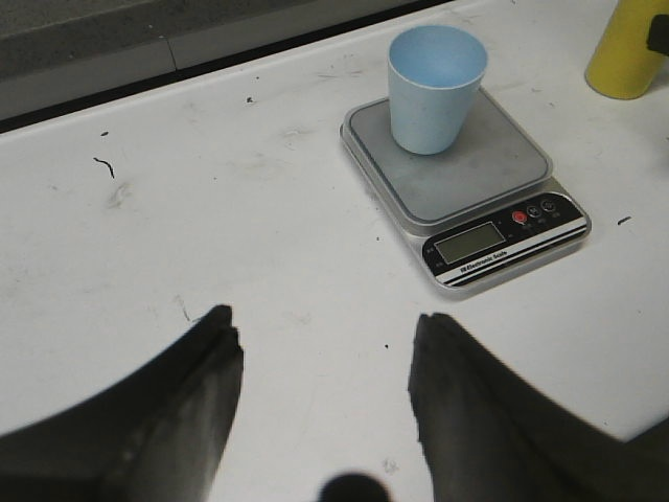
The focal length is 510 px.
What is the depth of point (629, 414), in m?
0.354
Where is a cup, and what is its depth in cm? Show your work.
Position in the image: (437, 62)
Edges: (437, 25), (437, 152)
Apparent size = 152 - 25 = 127 px
Physical size ≈ 9.9 cm
Distance = focal length · physical size / apparent size = 510 · 9.9 / 127 = 39.8 cm
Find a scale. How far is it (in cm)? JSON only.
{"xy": [479, 209], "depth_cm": 41.8}
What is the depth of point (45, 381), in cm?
37.0
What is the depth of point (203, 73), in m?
0.567
